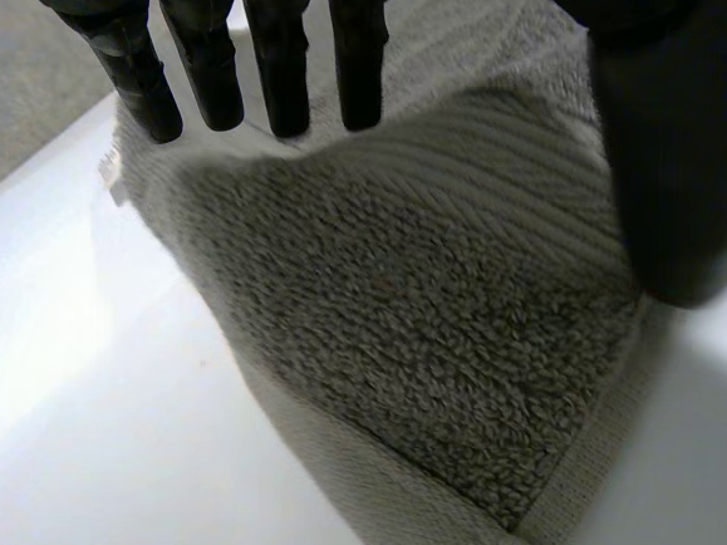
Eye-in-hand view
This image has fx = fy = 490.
point x=38, y=106 depth from viewpoint = 611 mm
point x=39, y=68 depth (from camera) = 596 mm
point x=1, y=20 distance from point x=21, y=1 = 31 mm
point x=21, y=1 distance from lens = 564 mm
lens-to-point x=13, y=236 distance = 422 mm
viewer distance to point x=59, y=43 = 594 mm
point x=1, y=20 distance from lens = 562 mm
